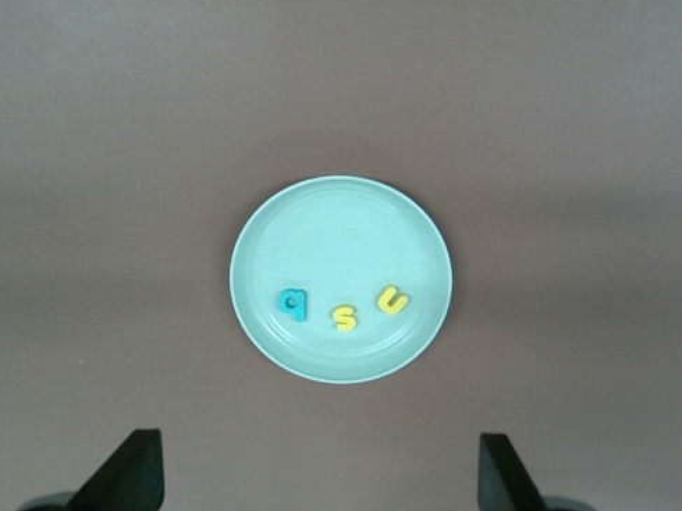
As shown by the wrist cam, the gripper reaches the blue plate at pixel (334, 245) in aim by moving up.
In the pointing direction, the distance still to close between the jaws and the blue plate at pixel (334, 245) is 33.7 cm.
